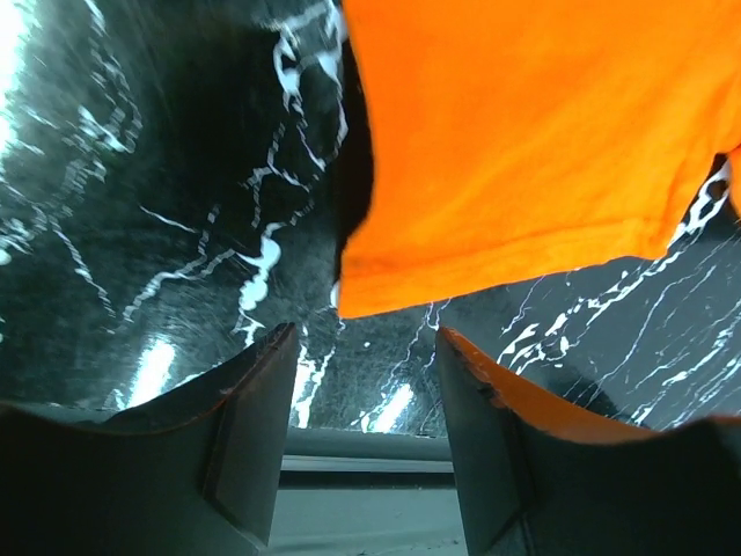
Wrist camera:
1. lateral offset of the orange cloth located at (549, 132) from the gripper fingers? Use cm. Use signs: + is left.
-6.4
2. please estimate depth for the orange cloth
Use cm.
15.9
